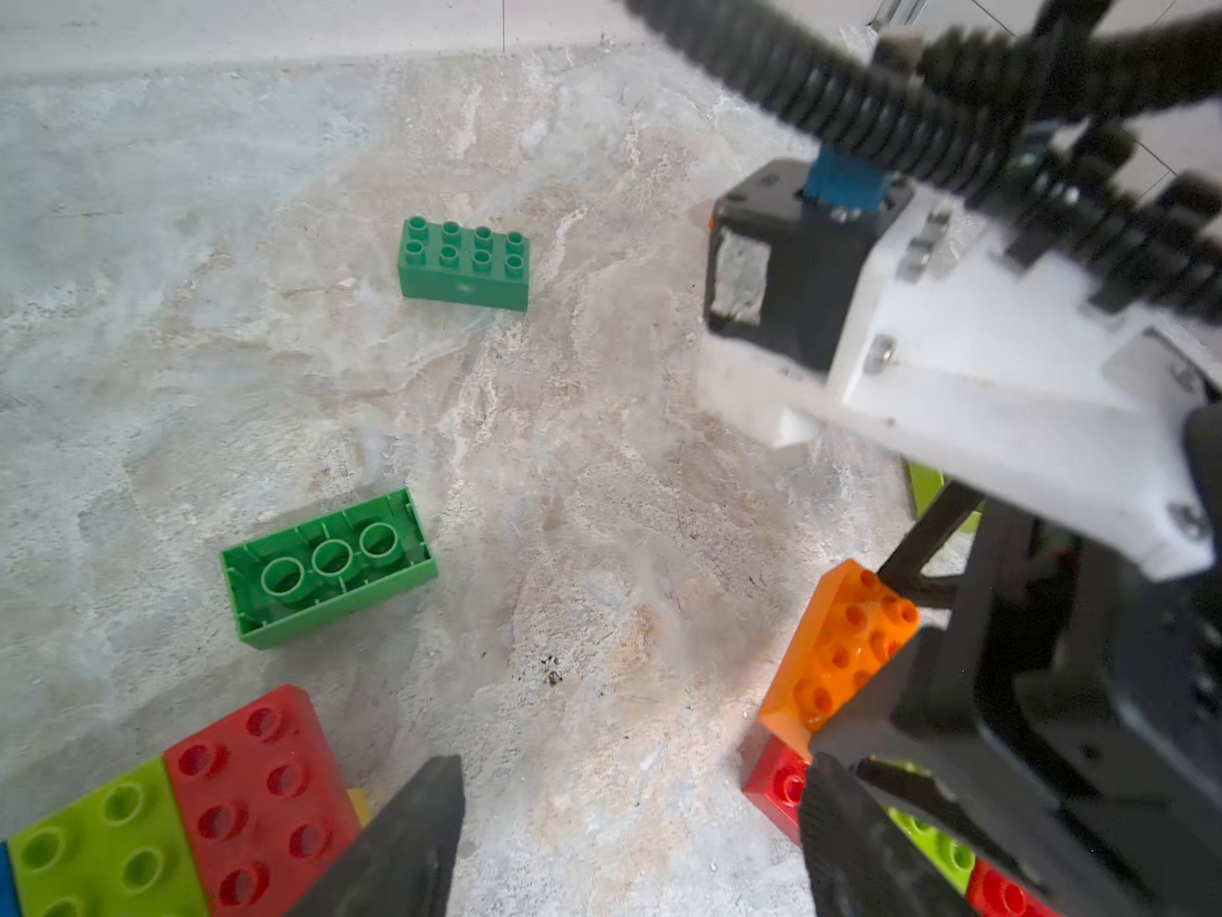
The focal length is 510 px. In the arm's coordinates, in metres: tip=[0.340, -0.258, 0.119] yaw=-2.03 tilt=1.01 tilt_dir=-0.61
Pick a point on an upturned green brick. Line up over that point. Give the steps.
Upturned green brick: pixel (327, 568)
Where the gripper would land: (565, 781)
Gap right in the picture ≈ -0.093 m
Gap up in the picture ≈ 0.063 m
Picture right, in the arm's axes = (cos(yaw), sin(yaw)) = (cos(-2.03), sin(-2.03)) = (-0.443, -0.896)
Picture up, in the arm's axes = (-sin(yaw), cos(yaw)) = (0.896, -0.443)
Move = gap right * picture right + gap up * picture up = -0.093 * (-0.443, -0.896) + 0.063 * (0.896, -0.443) = (0.098, 0.055) m
New position = tip + move = (0.340, -0.258) + (0.098, 0.055) = (0.438, -0.203) m
Distance to move = sqrt(0.098^2 + 0.055^2) = 0.112 m
Lined up before the move (within 0.02 m)? 0.112 >= 0.02, so no
